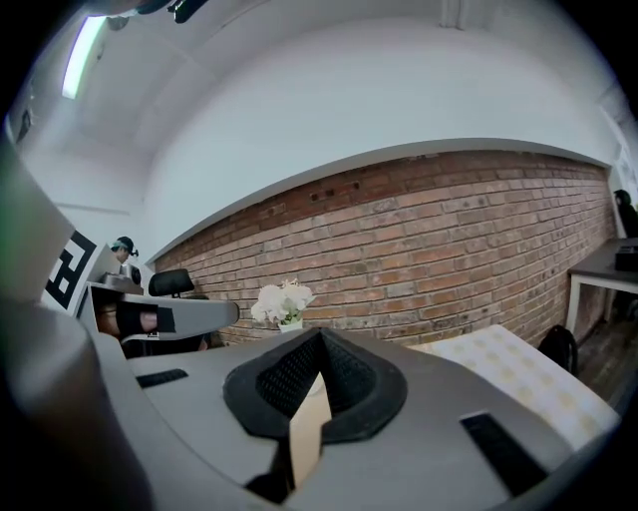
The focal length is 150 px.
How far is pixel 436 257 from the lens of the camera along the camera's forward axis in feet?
1.682

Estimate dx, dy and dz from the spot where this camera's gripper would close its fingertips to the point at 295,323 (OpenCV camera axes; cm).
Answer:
(-4.7, 10.8, 21.6)

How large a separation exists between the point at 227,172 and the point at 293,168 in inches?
16.68

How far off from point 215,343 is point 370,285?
1.233m

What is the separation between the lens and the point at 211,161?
74.5 cm

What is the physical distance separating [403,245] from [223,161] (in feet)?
3.364

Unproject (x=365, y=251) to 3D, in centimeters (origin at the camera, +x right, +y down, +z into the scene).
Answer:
(19.0, -0.9, 60.7)

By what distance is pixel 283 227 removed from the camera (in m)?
0.735

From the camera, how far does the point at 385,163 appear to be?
0.574 meters

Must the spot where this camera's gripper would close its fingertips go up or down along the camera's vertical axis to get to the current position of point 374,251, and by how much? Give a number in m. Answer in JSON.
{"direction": "up", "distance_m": 0.062}

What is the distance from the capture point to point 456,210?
0.481 metres

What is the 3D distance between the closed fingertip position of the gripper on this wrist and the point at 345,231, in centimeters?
56.1

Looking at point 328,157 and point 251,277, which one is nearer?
point 328,157

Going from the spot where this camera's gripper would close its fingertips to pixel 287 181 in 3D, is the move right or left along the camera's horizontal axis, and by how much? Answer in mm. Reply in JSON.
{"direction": "left", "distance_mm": 126}

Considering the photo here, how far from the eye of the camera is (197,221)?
778 millimetres

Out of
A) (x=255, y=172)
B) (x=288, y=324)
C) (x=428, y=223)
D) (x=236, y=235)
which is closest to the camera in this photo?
(x=288, y=324)

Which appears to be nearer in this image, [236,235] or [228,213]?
[228,213]

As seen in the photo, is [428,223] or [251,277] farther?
[251,277]

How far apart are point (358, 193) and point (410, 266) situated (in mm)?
376

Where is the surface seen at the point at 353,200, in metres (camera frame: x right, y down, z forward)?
(0.147, -0.230, 0.623)

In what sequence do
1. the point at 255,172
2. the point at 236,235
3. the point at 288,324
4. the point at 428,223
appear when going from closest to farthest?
the point at 288,324, the point at 428,223, the point at 255,172, the point at 236,235

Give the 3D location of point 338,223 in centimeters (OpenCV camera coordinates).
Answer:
(8.3, -13.1, 64.4)

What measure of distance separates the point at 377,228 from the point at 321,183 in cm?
33.0

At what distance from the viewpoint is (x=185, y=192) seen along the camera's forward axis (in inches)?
33.41

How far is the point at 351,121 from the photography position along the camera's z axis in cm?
47.9

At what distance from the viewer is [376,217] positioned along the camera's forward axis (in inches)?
23.33

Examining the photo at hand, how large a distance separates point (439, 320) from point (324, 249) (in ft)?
1.921
